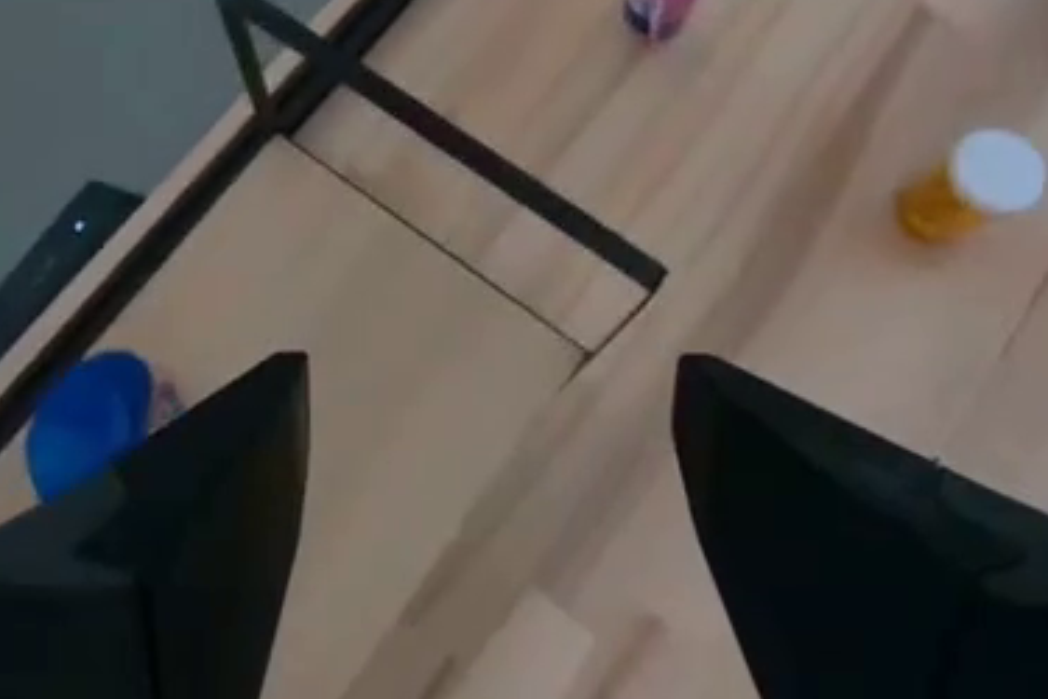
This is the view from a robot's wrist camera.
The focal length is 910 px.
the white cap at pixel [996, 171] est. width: 4.8 cm
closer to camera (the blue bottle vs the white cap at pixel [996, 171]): The blue bottle
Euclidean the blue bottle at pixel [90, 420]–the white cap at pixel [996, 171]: 44.1 cm
